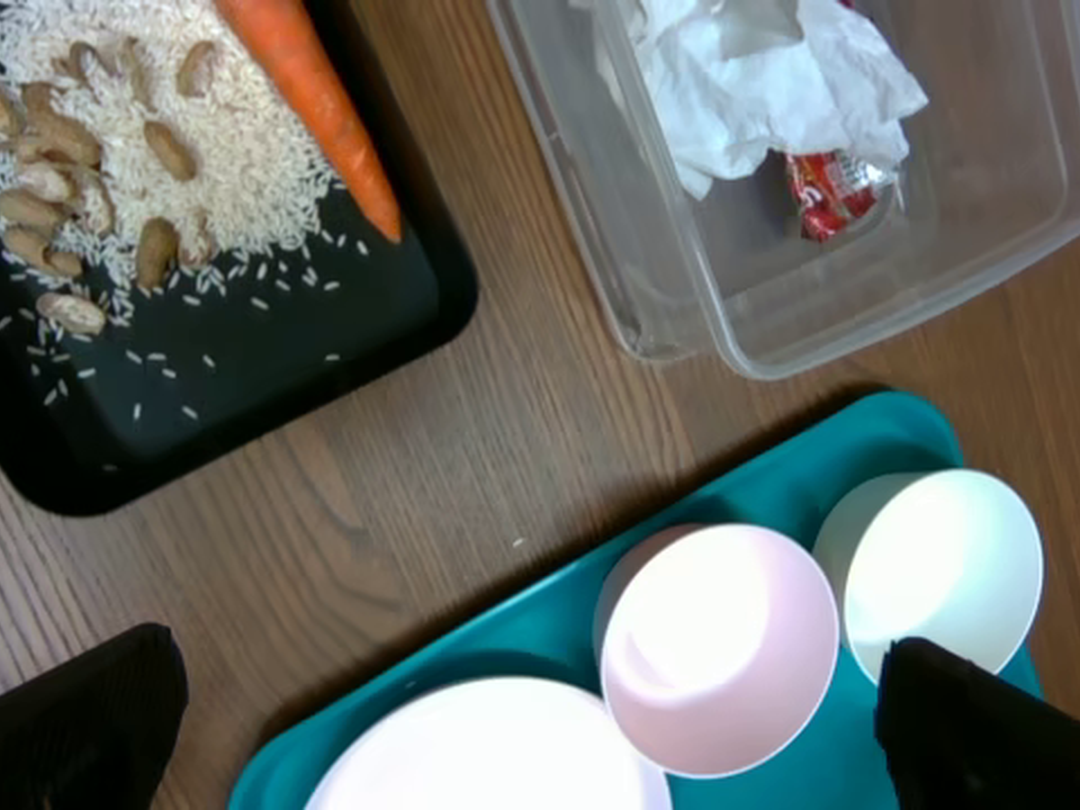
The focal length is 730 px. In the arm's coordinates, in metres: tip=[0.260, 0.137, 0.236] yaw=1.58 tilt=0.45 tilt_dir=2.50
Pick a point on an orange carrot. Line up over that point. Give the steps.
Orange carrot: pixel (309, 75)
Spot straight below the gripper: (378, 425)
Gap right in the image ≈ -0.027 m
Gap up in the image ≈ 0.140 m
Image right, in the arm's axes = (cos(yaw), sin(yaw)) = (cos(1.58), sin(1.58)) = (-0.009, 1.000)
Image up, in the arm's axes = (-sin(yaw), cos(yaw)) = (-1.000, -0.009)
Move = gap right * image right + gap up * image up = -0.027 * (-0.009, 1.000) + 0.140 * (-1.000, -0.009) = (-0.140, -0.028) m
Target = tip + move = (0.260, 0.137) + (-0.140, -0.028) = (0.120, 0.109) m
Length of the move = sqrt((-0.140)^2 + (-0.028)^2) = 0.143 m
Lined up before moving (within 0.02 m)? 0.143 >= 0.02, so no
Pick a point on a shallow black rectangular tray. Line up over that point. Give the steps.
Shallow black rectangular tray: pixel (88, 457)
Spot straight below the gripper: (378, 425)
Gap right in the image ≈ -0.117 m
Gap up in the image ≈ -0.011 m
Image right, in the arm's axes = (cos(yaw), sin(yaw)) = (cos(1.58), sin(1.58)) = (-0.009, 1.000)
Image up, in the arm's axes = (-sin(yaw), cos(yaw)) = (-1.000, -0.009)
Move = gap right * image right + gap up * image up = -0.117 * (-0.009, 1.000) + (-0.011) * (-1.000, -0.009) = (0.012, -0.117) m
Target = tip + move = (0.260, 0.137) + (0.012, -0.117) = (0.272, 0.020) m
Length of the move = sqrt(0.012^2 + (-0.117)^2) = 0.118 m
Lined up before moving (within 0.02 m)? 0.118 >= 0.02, so no
